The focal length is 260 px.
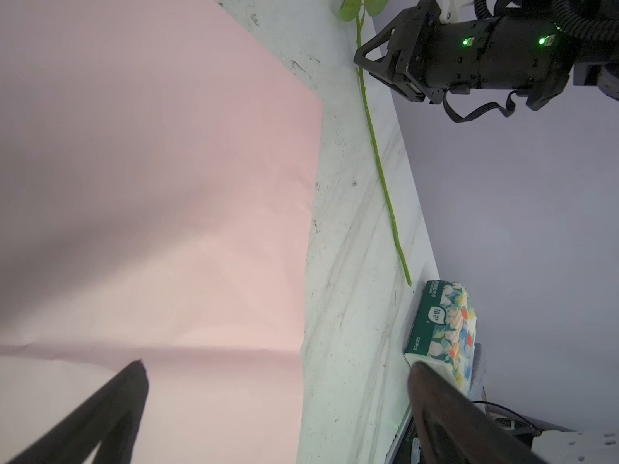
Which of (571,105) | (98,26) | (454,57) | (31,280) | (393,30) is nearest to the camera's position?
(31,280)

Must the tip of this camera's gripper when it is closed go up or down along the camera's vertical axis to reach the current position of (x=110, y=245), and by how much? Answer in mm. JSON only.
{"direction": "up", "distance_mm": 42}

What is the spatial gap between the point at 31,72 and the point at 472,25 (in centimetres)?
34.9

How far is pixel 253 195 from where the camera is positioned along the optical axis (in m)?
0.22

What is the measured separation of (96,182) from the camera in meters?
0.14

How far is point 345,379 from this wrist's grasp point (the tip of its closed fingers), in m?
0.23

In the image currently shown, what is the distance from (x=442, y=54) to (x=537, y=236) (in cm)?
36.6

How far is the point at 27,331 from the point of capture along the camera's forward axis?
0.11 metres

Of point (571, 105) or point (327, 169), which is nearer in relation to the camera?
point (327, 169)

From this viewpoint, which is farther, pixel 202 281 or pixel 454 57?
pixel 454 57

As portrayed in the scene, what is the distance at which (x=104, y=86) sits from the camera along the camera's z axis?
147 mm

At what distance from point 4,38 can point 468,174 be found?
22.87 inches

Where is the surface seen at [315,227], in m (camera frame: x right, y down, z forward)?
(0.005, -0.005, 0.282)

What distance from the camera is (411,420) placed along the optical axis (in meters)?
0.39

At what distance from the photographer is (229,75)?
21.7 centimetres

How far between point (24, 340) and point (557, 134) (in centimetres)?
62.1

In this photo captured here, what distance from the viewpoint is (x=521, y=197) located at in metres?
0.48

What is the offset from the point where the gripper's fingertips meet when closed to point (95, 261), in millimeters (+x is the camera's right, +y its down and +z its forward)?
(-111, -34, 42)

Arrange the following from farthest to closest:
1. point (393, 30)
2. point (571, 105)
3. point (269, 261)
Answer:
1. point (571, 105)
2. point (393, 30)
3. point (269, 261)

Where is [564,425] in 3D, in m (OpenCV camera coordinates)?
(0.516, 0.370, 0.603)

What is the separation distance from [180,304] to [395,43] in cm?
32.3

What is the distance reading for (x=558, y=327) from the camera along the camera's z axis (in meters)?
0.52

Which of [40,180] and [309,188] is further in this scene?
[309,188]

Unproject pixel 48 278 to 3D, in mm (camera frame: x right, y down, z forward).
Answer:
(-136, 23, 121)

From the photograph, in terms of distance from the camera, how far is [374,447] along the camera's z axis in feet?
1.05

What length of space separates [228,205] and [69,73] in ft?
0.40

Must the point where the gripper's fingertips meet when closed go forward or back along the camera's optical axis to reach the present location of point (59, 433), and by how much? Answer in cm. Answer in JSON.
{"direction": "back", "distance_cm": 3.6}
